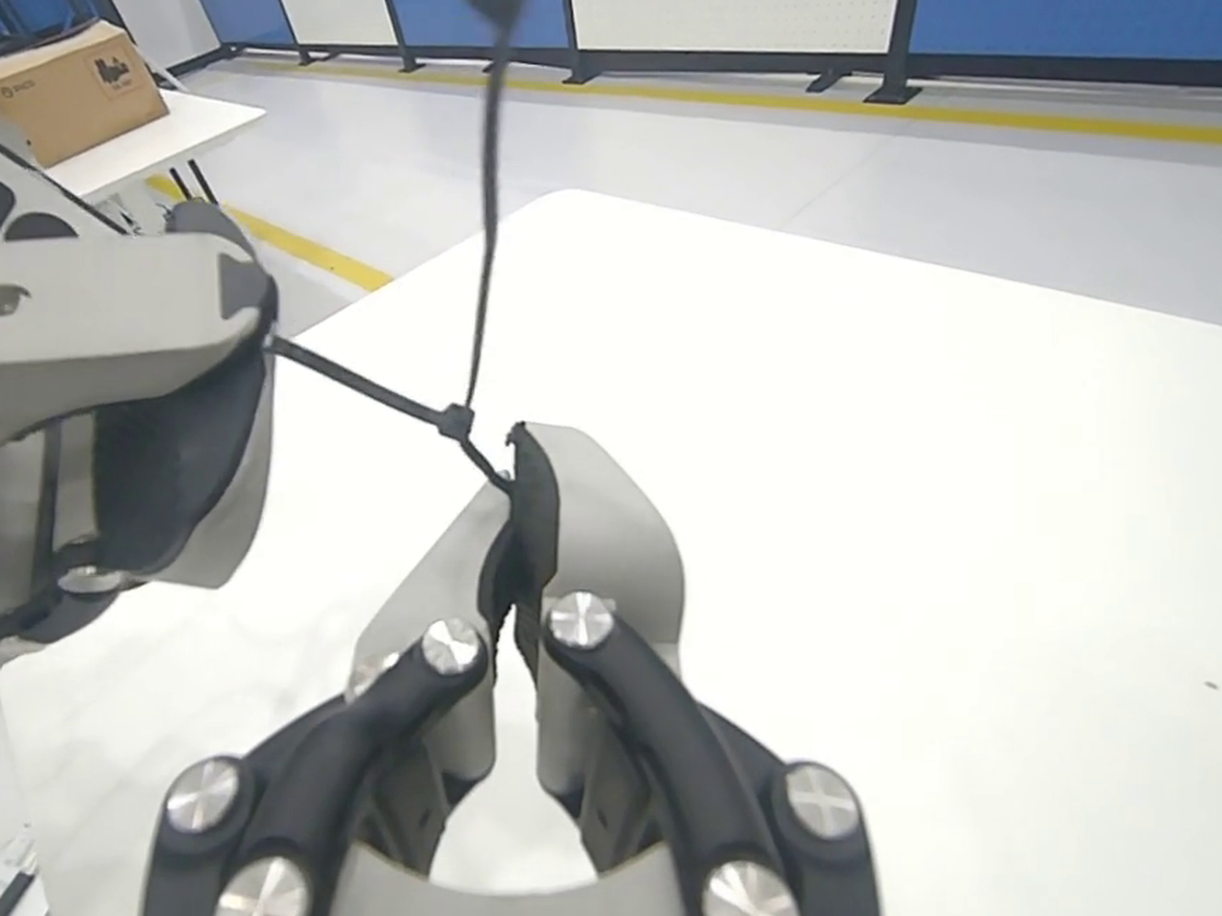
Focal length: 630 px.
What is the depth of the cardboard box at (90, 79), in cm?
134.0
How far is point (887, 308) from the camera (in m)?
0.394
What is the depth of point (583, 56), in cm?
280.3
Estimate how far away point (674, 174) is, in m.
2.015
